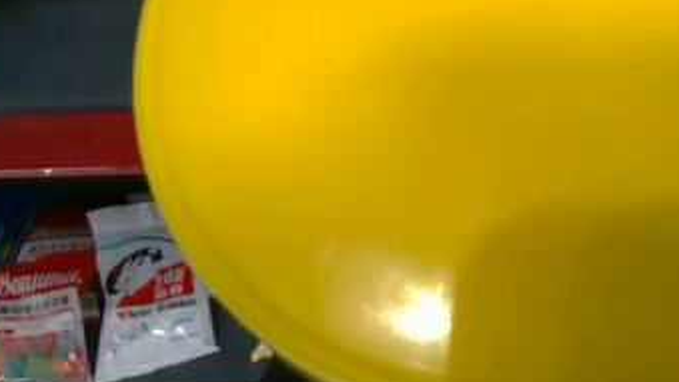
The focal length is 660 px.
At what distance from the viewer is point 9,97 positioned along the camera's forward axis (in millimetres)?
456

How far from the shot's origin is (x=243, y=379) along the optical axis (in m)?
0.753

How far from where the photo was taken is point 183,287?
794 millimetres

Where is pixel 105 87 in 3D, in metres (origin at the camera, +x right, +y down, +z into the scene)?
(-0.145, -0.065, 0.450)

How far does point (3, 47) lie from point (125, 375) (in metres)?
0.409

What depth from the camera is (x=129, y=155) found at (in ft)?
1.449

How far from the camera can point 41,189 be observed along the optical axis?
3.107 ft

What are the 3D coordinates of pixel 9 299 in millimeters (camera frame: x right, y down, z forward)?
(-372, 126, 825)

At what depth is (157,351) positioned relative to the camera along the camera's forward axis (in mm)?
772

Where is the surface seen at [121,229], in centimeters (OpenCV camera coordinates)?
(-25.6, 4.8, 84.4)

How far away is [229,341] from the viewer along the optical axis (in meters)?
0.780

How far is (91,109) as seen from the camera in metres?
0.437

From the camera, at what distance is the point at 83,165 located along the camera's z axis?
449 mm
